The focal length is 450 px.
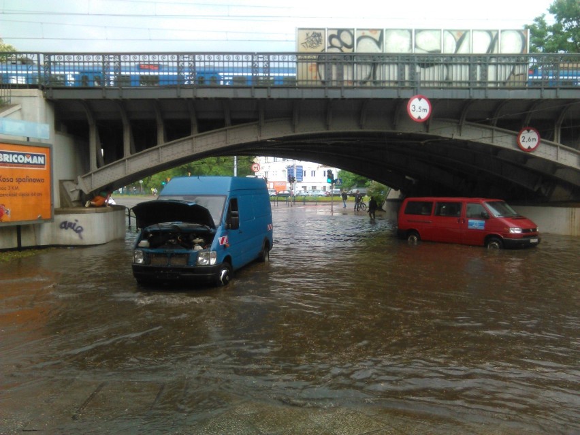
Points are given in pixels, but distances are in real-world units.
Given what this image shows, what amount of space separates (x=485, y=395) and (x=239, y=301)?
4.82 meters

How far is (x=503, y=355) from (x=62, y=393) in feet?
16.4

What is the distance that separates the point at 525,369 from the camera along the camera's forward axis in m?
5.11

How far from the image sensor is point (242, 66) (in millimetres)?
16594

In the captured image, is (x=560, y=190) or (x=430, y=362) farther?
(x=560, y=190)

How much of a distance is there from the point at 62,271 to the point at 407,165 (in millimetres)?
20388

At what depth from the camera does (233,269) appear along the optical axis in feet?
32.6

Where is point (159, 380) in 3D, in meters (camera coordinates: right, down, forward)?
(-1.37, 1.72, 4.77)

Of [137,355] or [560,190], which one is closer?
[137,355]

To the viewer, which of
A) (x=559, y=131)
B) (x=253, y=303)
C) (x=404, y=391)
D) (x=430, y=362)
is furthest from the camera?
(x=559, y=131)

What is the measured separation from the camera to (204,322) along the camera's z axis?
704cm

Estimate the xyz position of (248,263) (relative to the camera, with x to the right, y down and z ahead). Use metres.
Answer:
(-1.04, 1.13, 11.27)

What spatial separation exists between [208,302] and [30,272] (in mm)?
5801

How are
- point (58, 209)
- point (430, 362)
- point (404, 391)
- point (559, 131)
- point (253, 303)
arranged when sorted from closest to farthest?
point (404, 391) < point (430, 362) < point (253, 303) < point (58, 209) < point (559, 131)

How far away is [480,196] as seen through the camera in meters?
26.4

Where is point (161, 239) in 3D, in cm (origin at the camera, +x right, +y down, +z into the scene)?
(-263, 46, 927)

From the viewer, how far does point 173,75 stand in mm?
16312

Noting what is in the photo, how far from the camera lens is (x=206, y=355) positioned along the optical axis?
555 cm

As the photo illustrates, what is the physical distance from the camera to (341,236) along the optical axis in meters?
20.3

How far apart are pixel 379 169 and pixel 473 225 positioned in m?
15.8

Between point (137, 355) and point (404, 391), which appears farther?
point (137, 355)

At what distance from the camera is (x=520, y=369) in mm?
5109

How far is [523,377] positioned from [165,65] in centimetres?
1518
